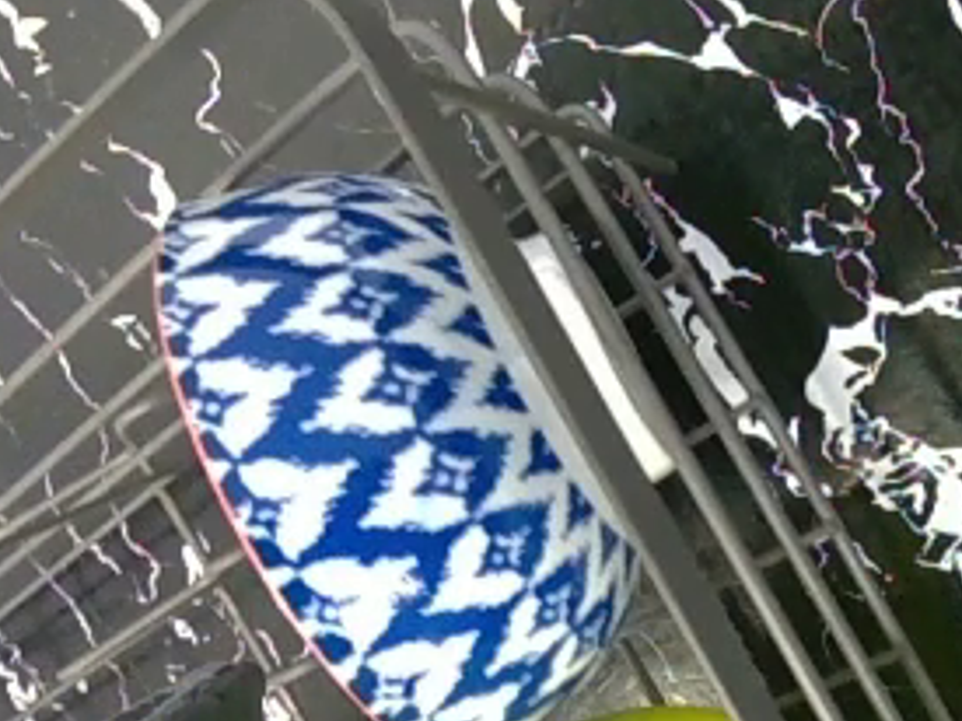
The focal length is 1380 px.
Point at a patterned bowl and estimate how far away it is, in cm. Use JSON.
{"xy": [418, 526], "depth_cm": 20.1}
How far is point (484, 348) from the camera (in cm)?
21.2
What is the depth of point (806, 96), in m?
0.281
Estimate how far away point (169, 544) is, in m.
0.415
